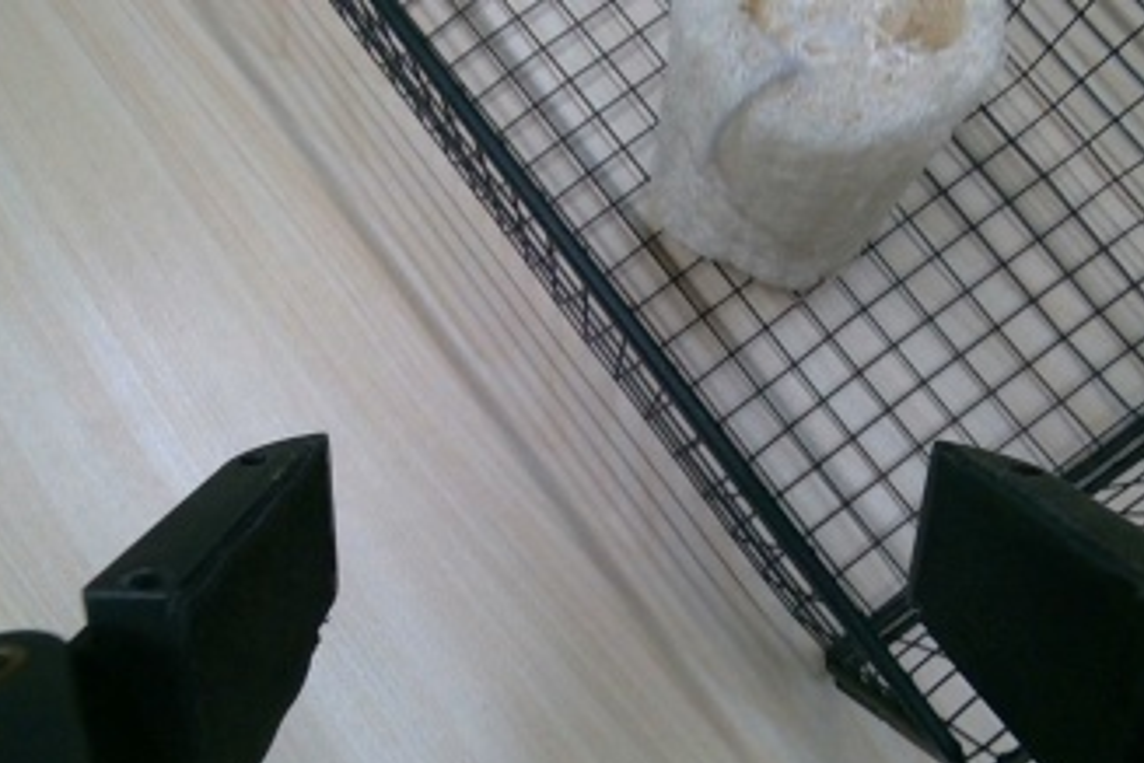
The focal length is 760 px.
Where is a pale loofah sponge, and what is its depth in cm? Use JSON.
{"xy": [823, 89], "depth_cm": 13.1}
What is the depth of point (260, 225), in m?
0.223
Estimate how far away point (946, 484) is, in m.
0.091
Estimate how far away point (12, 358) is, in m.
0.222
